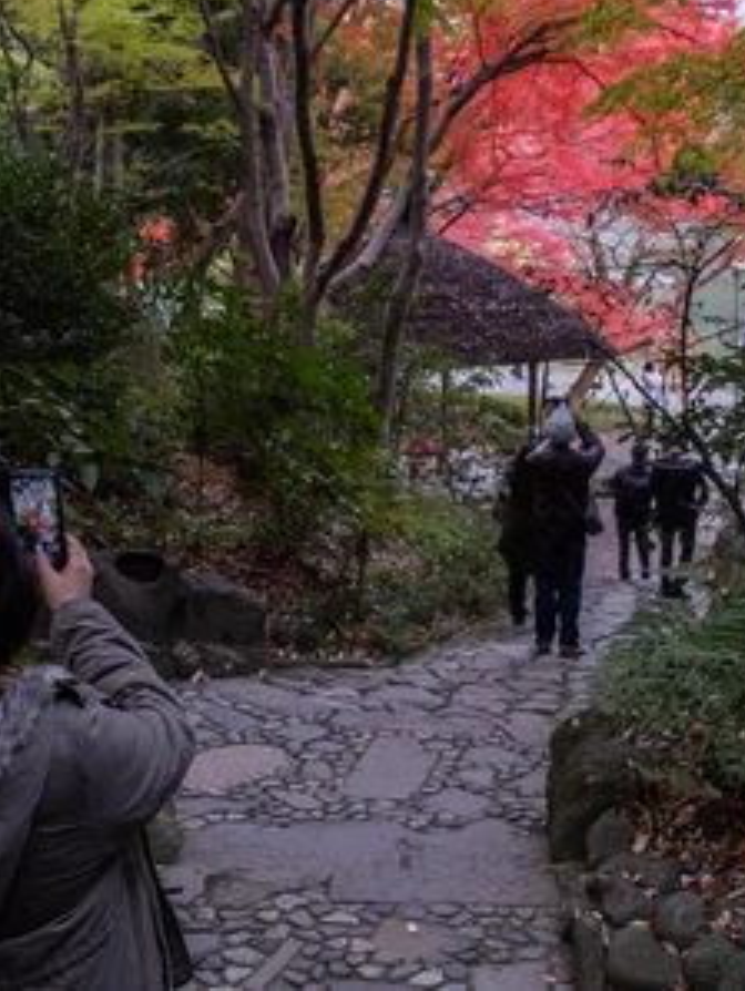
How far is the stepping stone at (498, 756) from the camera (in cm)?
625.0
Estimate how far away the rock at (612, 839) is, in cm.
446.5
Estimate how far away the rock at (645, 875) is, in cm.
408.8
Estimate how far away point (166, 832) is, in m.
4.879
